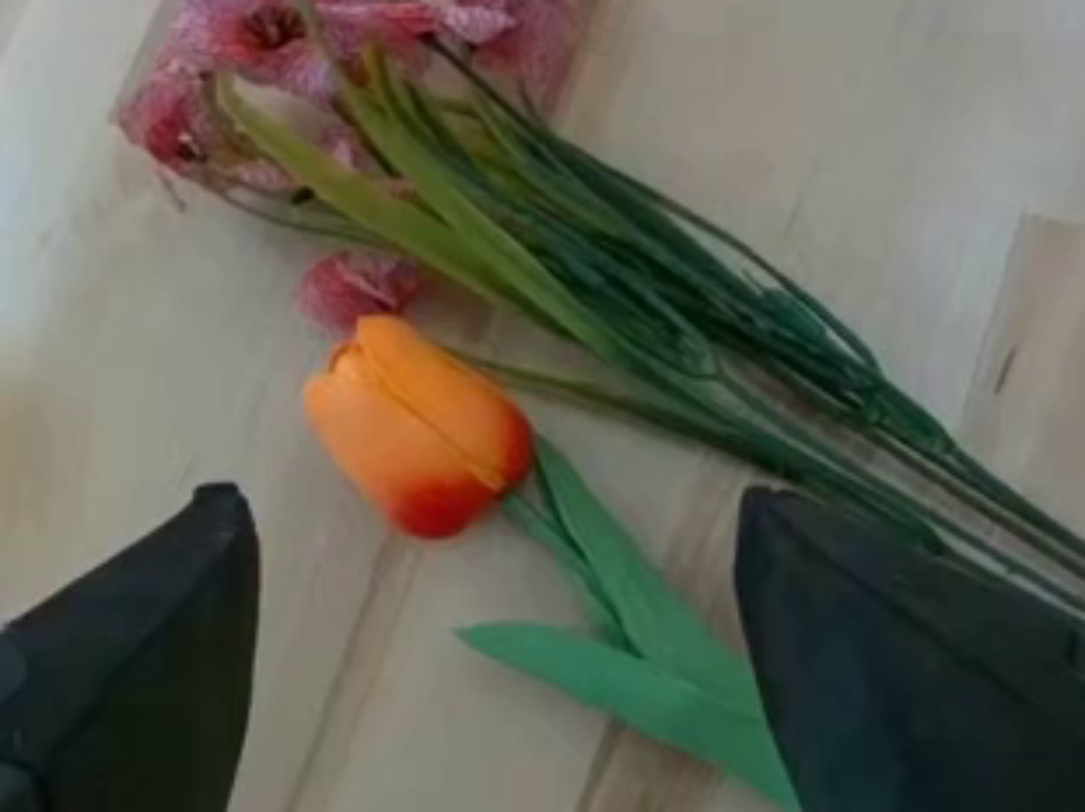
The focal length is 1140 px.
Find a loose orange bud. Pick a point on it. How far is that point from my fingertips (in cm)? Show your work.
Where the fingertips would meet: at (503, 534), depth ≈ 11.0 cm
Loose orange bud: at (414, 425), depth ≈ 22.0 cm
Ahead = object depth - fingertip depth = 22.0 - 11.0 = 11.0 cm
Right of the fingertips ≈ -0.7 cm
Down from the fingertips ≈ -0.2 cm
Total distance = √(ahead² + right² + down²) = √(11.0² + (-0.7)² + (-0.2)²) = 11.0 cm
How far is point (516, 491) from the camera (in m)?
0.230
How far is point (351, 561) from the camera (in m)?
0.246
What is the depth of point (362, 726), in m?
0.235
